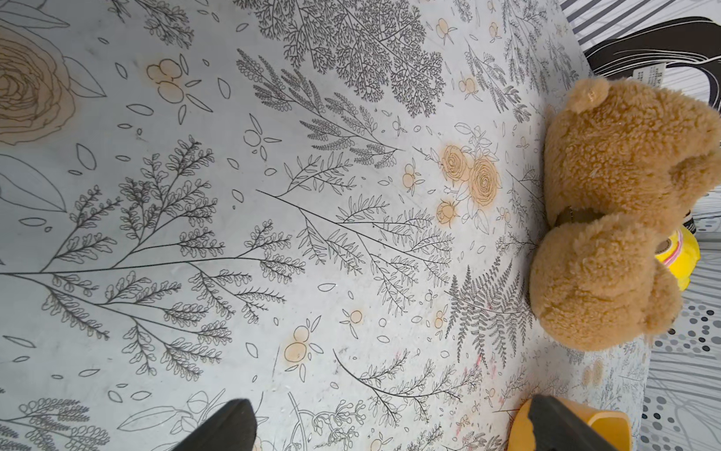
Input: depth of the spot at pixel (487, 145)
(Unit: cm) Number only.
Output: 26.9
Input: How far back from the lens is the spot at pixel (383, 425) (cm)? Number only.
Output: 20.7
Input: what is distance of the spot at pixel (530, 239) to the camera
(Unit: cm) Number only.
Output: 30.8
Input: From the camera's point of view, which is nearer: the spot at pixel (598, 53) or the spot at pixel (454, 109)?
Output: spot at pixel (454, 109)
Input: Between the spot at pixel (572, 97) and the spot at pixel (530, 239), how far is it (cm)? Number only.
Output: 13.2
Input: Tell me the distance from the viewpoint to the spot at pixel (572, 97). (Unit: cm) Number only.
Output: 25.3
Input: Along the viewing direction, how far away is the spot at pixel (303, 388) (cm)? Number only.
Output: 17.7
Input: Tell me the distance between the spot at pixel (303, 388) and the spot at pixel (383, 425). (Unit: cm) Number only.
Output: 7.3
